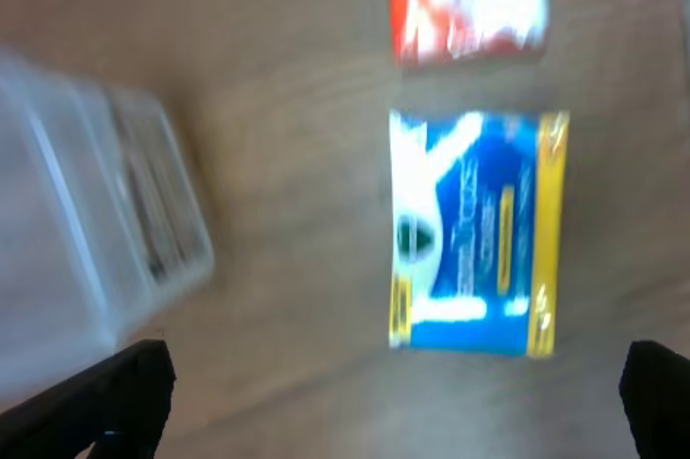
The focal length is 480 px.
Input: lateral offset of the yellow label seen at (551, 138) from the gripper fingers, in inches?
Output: 2.8 inches to the right
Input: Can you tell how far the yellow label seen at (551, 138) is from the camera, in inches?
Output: approx. 8.4 inches
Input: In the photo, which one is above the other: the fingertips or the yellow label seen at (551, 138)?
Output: the yellow label seen at (551, 138)
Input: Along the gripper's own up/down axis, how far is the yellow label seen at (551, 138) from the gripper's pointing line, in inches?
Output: 0.2 inches up
